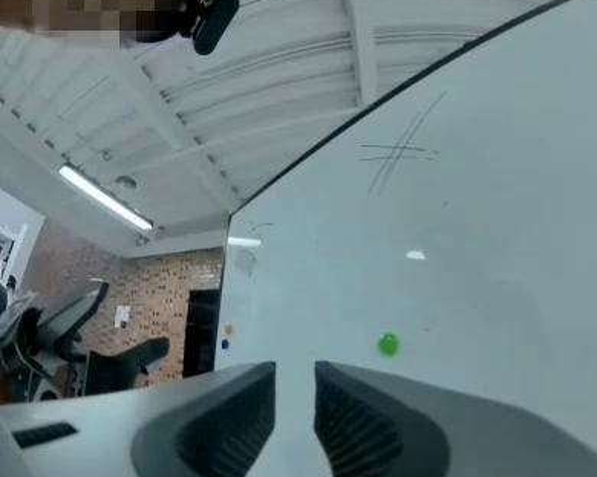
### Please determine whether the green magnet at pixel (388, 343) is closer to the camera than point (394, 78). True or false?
True

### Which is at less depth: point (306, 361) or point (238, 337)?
Point (306, 361)

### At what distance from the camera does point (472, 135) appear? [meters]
0.280 m

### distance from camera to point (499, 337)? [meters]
0.197 m

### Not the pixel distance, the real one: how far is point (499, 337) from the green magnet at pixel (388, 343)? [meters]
0.141 m

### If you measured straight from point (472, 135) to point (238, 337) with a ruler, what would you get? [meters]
0.637 m

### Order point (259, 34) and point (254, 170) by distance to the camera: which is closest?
Point (259, 34)

